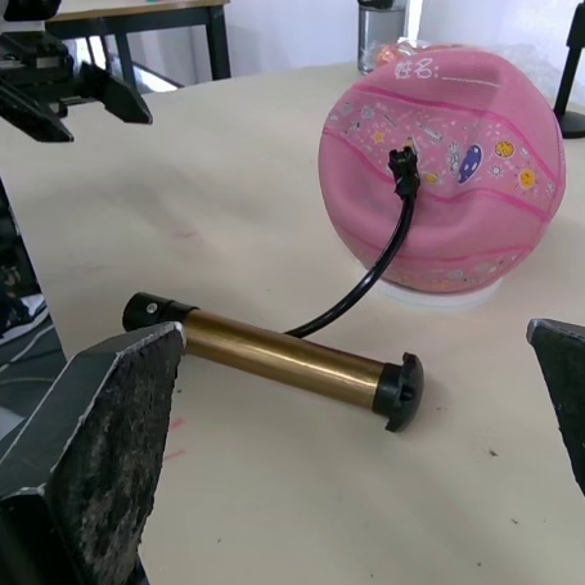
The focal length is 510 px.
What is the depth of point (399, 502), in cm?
24.9
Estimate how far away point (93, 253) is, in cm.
43.7
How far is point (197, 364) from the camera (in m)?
0.328
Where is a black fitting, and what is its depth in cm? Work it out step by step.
Location: (399, 395)
Opposite edges: (388, 429), (410, 354)
Size in pixels = sqrt((410 - 388)^2 + (429 - 354)^2) = 78 px
Actual size ≈ 4.3 cm
Distance from the camera = focal length * actual size / size in pixels = 510 * 4.3 / 78 = 28.1 cm
